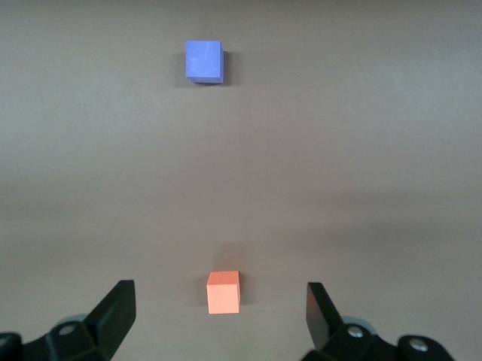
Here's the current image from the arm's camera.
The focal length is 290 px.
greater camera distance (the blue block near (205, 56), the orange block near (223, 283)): orange block
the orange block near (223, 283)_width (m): 0.06
